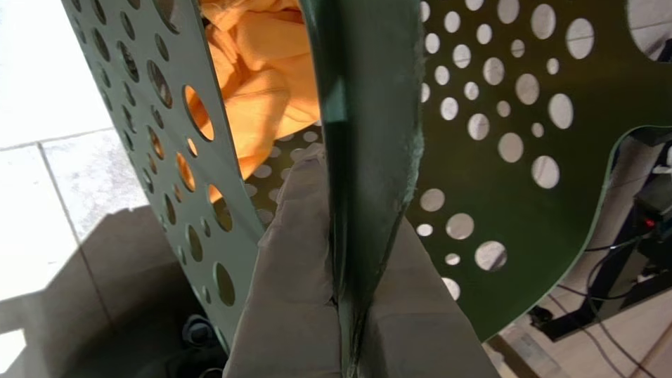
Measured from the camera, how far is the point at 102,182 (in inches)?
17.93

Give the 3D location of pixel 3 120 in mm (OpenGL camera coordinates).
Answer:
(-302, 62, -387)

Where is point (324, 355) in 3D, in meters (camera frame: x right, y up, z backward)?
(-0.002, -0.029, -0.080)

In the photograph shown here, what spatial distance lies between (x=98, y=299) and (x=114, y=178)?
17.0 cm

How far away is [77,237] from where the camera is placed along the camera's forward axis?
1.548 feet

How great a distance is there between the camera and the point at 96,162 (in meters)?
0.444

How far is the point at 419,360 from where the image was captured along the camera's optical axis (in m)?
0.082

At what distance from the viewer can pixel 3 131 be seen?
1.284 feet

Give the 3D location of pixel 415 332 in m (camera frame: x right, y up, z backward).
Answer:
(0.014, -0.027, -0.086)

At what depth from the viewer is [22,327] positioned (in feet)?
1.631

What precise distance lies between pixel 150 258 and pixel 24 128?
0.200m

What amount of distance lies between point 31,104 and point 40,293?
0.225 meters

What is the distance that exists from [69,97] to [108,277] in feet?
0.725

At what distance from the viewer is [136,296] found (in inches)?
21.45

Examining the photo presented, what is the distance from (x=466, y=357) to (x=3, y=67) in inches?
17.35

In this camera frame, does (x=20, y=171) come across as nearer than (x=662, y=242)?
Yes

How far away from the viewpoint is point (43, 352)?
527 mm

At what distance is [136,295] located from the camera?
54.3 cm

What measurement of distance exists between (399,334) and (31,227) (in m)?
0.484
